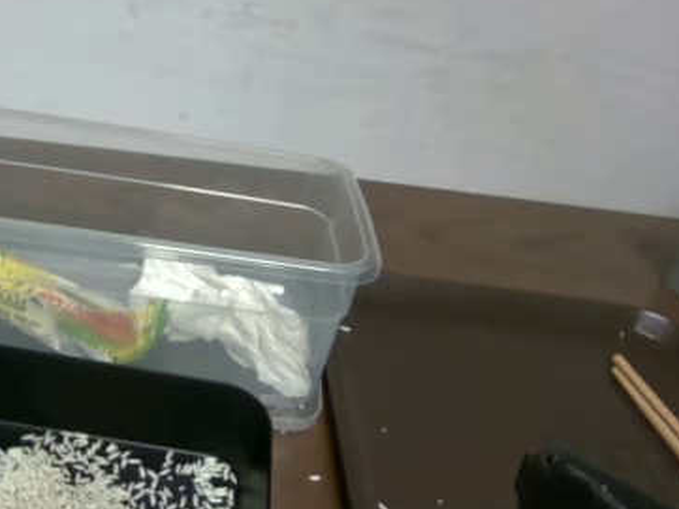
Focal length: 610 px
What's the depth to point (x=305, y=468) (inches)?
roughly 12.1 inches

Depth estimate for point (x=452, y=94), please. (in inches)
roughly 24.6 inches

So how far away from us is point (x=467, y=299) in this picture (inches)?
roughly 19.0 inches

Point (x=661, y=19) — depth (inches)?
roughly 24.9 inches

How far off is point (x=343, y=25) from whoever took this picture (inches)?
roughly 22.3 inches

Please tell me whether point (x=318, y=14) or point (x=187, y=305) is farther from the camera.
point (x=318, y=14)

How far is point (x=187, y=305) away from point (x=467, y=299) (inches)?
roughly 10.2 inches

